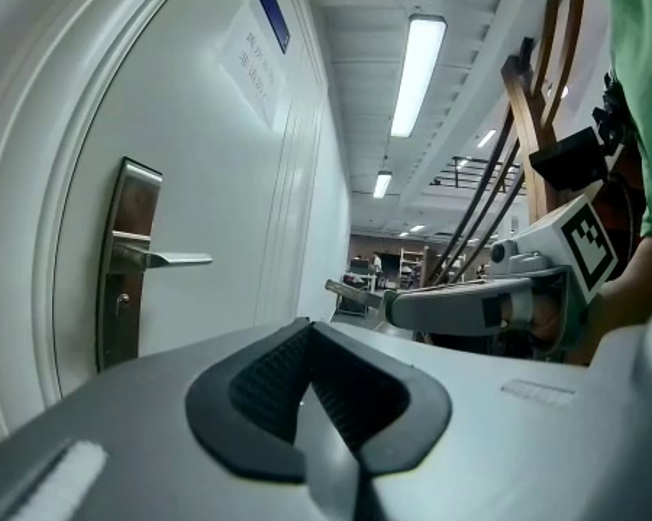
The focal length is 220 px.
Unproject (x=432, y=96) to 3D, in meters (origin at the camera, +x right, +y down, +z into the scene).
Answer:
(0.999, -1.426, 1.519)

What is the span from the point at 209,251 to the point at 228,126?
10.85 inches

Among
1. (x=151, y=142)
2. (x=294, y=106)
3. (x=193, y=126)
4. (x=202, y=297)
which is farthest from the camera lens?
(x=294, y=106)

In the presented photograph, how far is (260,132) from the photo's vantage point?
0.516m

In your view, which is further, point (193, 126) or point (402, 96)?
point (402, 96)

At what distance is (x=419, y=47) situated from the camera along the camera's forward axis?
0.794m

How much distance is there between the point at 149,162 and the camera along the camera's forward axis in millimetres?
239

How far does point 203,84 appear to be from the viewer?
0.280m

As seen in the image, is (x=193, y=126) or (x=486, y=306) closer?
(x=486, y=306)

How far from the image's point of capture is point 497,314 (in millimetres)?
131

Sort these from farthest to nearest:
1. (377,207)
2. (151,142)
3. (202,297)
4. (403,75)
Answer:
(377,207) > (403,75) > (202,297) > (151,142)

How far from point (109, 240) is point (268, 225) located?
503 mm

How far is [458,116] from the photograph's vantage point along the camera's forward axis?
151.4 centimetres

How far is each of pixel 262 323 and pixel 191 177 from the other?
1.862ft

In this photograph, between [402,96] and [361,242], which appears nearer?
[402,96]

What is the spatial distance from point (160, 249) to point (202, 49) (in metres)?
0.368

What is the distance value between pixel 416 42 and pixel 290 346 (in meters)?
1.444

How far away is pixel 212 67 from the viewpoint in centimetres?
28.2

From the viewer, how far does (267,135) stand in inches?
22.08

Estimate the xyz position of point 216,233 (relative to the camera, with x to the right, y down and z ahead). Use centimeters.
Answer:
(-23.6, -5.2, 43.7)

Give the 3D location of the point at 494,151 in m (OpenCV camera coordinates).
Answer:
(1.227, -0.717, 1.227)

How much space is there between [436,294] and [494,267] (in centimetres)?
8.7

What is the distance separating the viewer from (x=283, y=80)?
0.569 meters
